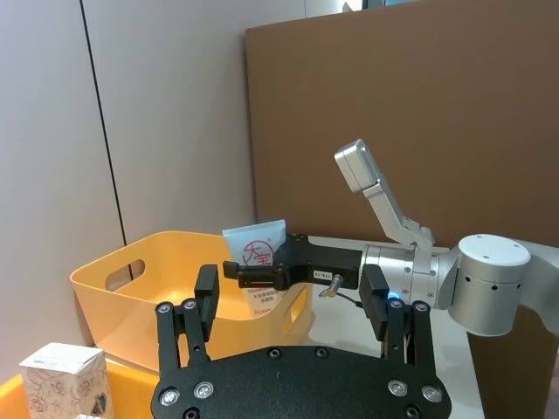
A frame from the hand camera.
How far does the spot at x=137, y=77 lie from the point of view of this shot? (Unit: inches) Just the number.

21.3

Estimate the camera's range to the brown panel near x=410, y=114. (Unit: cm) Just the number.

70.7

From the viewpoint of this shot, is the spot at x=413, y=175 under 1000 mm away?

Yes.

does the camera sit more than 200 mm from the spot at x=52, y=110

Yes.

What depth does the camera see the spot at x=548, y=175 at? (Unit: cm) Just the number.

63.5

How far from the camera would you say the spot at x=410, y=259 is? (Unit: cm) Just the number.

33.9

